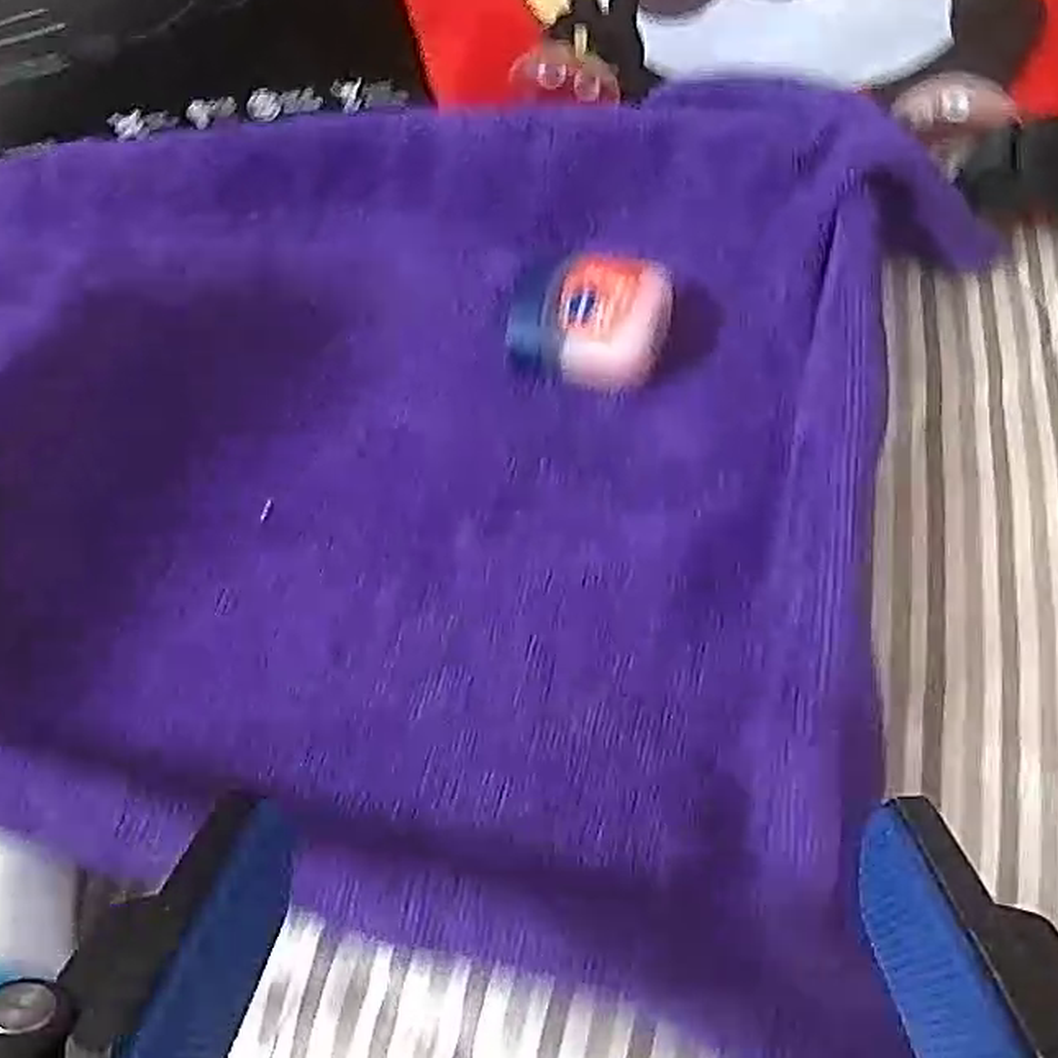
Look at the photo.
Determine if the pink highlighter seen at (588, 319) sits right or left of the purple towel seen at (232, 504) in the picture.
right
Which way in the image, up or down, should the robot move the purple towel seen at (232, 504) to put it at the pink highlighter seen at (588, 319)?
up
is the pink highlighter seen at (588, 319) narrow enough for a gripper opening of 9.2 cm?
Yes.
